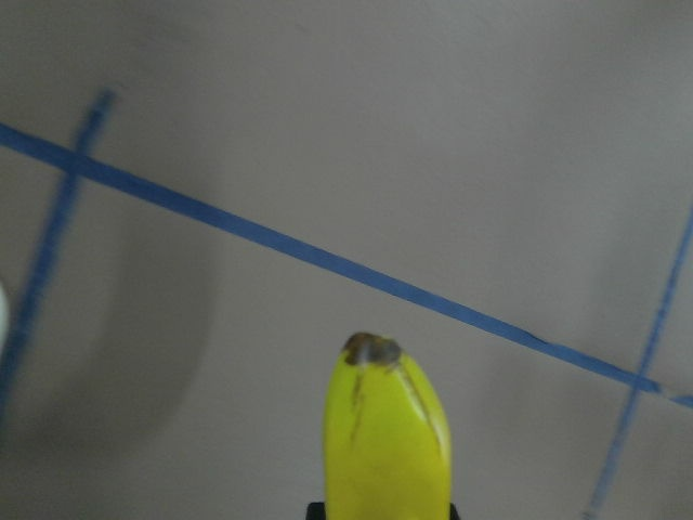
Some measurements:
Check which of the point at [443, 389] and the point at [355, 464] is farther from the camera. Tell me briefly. The point at [443, 389] is deeper.
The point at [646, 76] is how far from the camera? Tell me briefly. Around 13.9 in.
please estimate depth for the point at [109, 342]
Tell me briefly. Close to 10.1 in.
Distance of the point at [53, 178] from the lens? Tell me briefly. 9.4 in from the camera.
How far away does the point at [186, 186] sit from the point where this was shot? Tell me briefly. That's 10.3 in.
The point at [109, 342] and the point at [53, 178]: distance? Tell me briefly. roughly 3.4 in
